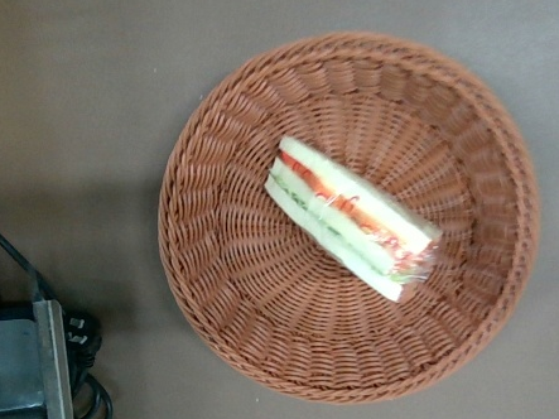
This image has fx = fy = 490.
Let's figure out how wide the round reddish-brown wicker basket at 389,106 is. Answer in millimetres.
It measures about 290 millimetres.
